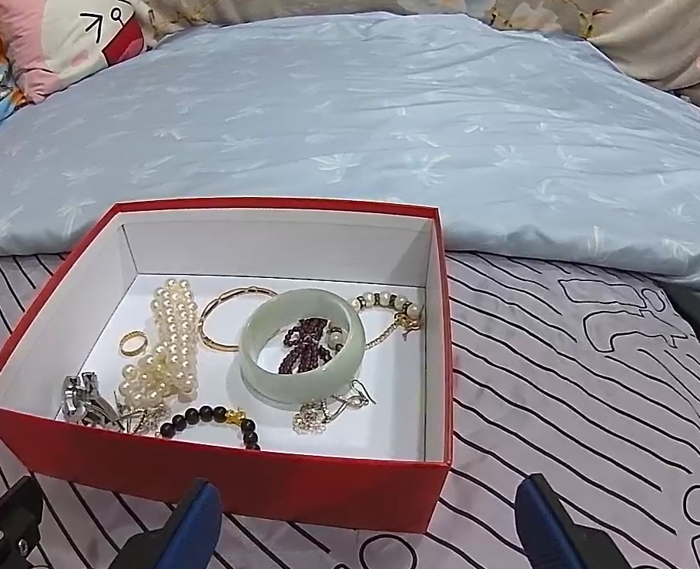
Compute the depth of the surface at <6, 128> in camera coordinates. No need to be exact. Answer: 24 inches
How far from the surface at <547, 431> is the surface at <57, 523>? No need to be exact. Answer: 11 inches
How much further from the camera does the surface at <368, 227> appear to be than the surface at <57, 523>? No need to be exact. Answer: 5 inches
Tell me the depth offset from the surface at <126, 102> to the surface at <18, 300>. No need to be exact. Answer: -11 inches
